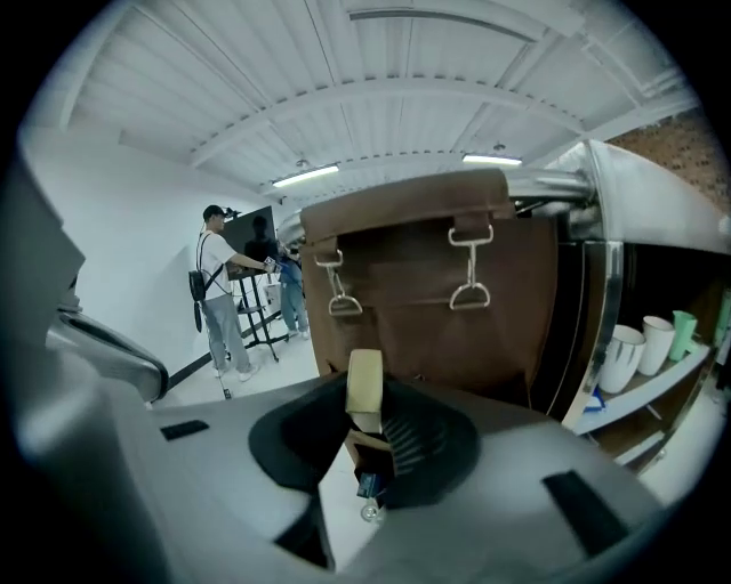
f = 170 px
Which one is more distant from the lens: pixel (235, 178) or pixel (348, 387)?
pixel (235, 178)

Which one is more distant from the lens: pixel (515, 350) or pixel (264, 348)?
pixel (264, 348)

Which one is more distant from the lens: pixel (330, 152) or pixel (366, 173)?
pixel (366, 173)

Taking depth into account, what's the distance between pixel (363, 307) and pixel (264, 348) (meters)? Digits only.
2.47

I want to know how far pixel (363, 307) is from the camera. Give it in meters. Digits only.
0.15

If you stretched a string from pixel (235, 178) straight to pixel (366, 173), how long would it be (meters)? Digits only.
2.61

Not the pixel distance, the real one: how far is pixel (515, 350) from pixel (348, 387) (meters)? Digits only.
0.15

